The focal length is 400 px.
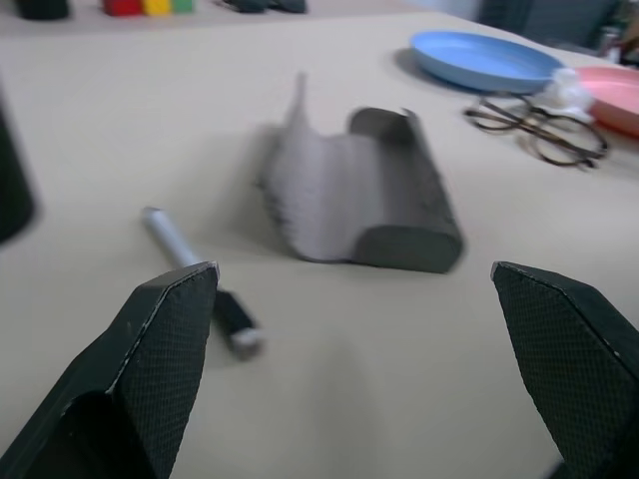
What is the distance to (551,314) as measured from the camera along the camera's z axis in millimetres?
77

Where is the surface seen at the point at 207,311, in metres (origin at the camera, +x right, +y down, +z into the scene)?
(-0.027, 0.017, 0.094)

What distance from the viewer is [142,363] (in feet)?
0.206

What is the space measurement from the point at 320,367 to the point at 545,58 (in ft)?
1.686

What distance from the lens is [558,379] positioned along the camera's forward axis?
74mm

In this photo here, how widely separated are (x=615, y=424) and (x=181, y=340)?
74mm

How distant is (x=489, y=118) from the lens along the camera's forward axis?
1.210 feet

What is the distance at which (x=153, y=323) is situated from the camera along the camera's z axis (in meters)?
0.067

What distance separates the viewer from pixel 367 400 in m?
0.143

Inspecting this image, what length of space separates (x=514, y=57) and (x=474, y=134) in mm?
271

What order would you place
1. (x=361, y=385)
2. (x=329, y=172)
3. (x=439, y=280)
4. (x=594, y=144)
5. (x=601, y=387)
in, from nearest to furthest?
(x=601, y=387)
(x=361, y=385)
(x=439, y=280)
(x=329, y=172)
(x=594, y=144)

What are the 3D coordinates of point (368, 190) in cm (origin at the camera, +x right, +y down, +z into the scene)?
(3.1, -3.2, 24.9)

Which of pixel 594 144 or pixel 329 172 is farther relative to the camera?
pixel 594 144

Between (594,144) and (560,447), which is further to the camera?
(594,144)

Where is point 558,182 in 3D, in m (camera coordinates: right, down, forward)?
(0.176, -0.044, 0.290)

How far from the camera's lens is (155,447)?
64 mm

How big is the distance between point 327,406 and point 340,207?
12.3 centimetres

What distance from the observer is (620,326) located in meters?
0.065

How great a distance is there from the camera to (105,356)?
0.060 meters

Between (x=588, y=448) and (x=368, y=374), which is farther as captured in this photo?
(x=368, y=374)

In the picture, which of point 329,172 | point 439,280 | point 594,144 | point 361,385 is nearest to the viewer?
point 361,385

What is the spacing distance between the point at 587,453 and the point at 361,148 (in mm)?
248

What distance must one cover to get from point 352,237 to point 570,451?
15.0 cm
